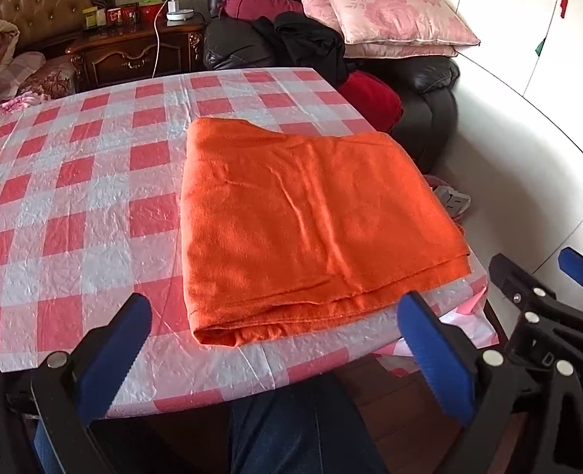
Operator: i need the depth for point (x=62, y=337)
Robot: 210 mm
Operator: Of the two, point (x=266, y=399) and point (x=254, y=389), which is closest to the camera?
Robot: point (x=254, y=389)
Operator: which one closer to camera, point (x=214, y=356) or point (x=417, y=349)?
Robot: point (x=417, y=349)
